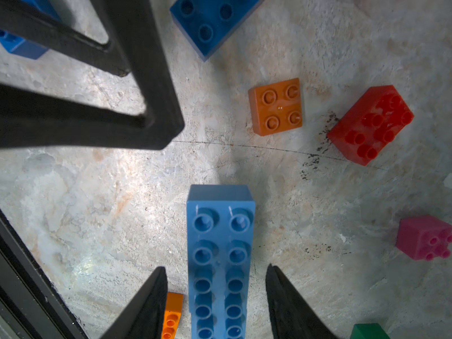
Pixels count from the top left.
In which direction and by how much should the end effector translate sideways to align with the light blue brick at (220, 206)? 0.4 centimetres to the right
Still short of the small orange brick at (274, 99) after the jaws advance 5 centimetres straight ahead? (Y/N) Y
State the lateral offset of the small orange brick at (274, 99) with respect to the gripper tips. 4.1 centimetres to the right
How far laterally do the gripper fingers have to travel to be aligned with the pink brick at (426, 236)? 19.7 centimetres to the right
To aim straight at the small orange brick at (274, 99), how far up or down in the gripper's own frame should the gripper travel? 6.9 centimetres up
How far in front of the tool tip does the pink brick at (426, 236) sit along the gripper's axis, ignoring sideways offset? ~7.0 centimetres
how much further forward from the fingertips to the light blue brick at (220, 206) ~1.8 centimetres
In this wrist-cam shot, should you move up or down to point straight at the light blue brick at (220, 206)? up
